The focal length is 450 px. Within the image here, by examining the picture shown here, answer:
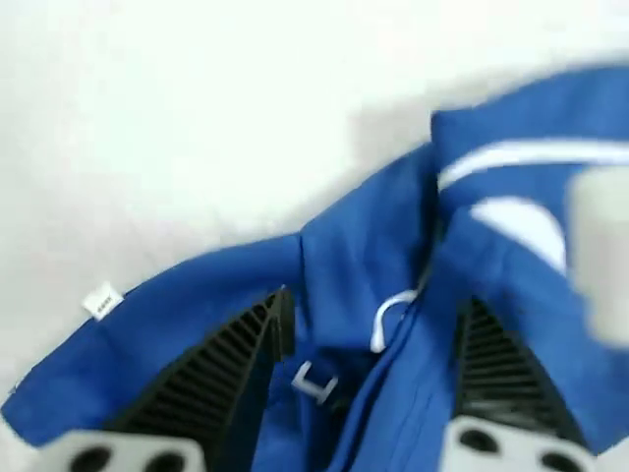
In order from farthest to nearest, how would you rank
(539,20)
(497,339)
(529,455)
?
(539,20) > (497,339) > (529,455)

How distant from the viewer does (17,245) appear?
174mm

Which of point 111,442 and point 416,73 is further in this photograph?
point 416,73

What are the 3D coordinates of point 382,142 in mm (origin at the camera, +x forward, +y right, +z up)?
(160, 28, 31)

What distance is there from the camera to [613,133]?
0.135 m

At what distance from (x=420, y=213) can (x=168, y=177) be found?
0.091 metres

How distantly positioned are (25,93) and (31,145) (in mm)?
18

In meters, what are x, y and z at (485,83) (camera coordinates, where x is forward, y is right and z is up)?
(0.153, 0.062, 0.050)

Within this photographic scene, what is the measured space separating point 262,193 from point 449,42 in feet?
0.270

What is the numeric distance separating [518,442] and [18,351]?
0.622 ft

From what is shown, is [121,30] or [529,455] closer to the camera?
[529,455]

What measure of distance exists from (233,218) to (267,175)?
0.83 inches

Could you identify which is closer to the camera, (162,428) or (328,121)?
(162,428)

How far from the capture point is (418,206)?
0.455 feet

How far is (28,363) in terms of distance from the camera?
0.186 meters

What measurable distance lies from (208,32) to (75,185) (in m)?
0.075

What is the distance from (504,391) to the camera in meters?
0.087

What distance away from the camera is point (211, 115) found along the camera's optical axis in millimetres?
160

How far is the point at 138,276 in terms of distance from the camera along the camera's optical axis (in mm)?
176

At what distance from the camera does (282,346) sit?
0.404ft

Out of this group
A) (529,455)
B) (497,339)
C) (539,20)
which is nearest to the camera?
(529,455)

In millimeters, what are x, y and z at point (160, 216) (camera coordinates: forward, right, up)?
(169, -54, 5)

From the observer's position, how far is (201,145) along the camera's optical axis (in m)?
0.162
